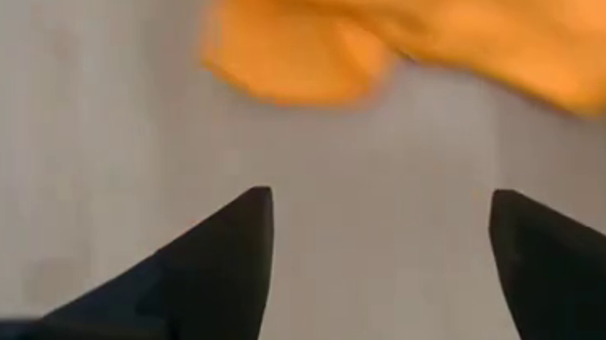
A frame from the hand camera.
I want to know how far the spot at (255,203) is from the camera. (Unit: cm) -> 9.8 cm
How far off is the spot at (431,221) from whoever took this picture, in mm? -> 281 mm
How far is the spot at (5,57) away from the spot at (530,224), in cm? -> 33.5 cm
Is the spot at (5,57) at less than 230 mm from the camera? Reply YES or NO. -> NO
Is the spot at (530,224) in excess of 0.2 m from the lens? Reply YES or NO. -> NO
